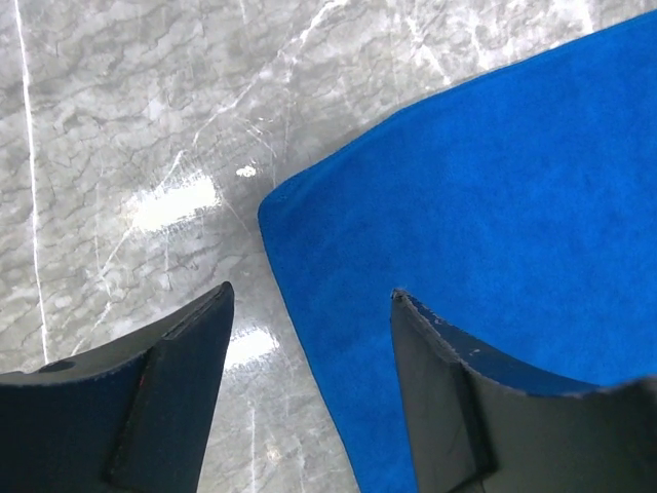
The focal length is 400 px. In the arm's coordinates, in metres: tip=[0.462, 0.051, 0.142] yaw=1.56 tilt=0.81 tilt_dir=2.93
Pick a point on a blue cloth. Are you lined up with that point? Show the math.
Blue cloth: at (498, 200)
Where the gripper would land if lowered straight down: (281, 258)
Offset right in the image ≈ 0.162 m
Offset up in the image ≈ 0.042 m
Image right, in the arm's axes = (cos(yaw), sin(yaw)) = (cos(1.56), sin(1.56)) = (0.011, 1.000)
Image up, in the arm's axes = (-sin(yaw), cos(yaw)) = (-1.000, 0.011)
Move = offset right · image right + offset up · image up = 0.162 · (0.011, 1.000) + 0.042 · (-1.000, 0.011) = (-0.040, 0.162) m
Target = tip + move = (0.462, 0.051) + (-0.040, 0.162) = (0.422, 0.213) m
Length of the move = √((-0.040)² + 0.162²) = 0.167 m
Lined up (within 0.02 m)? 0.167 ≥ 0.02, so no
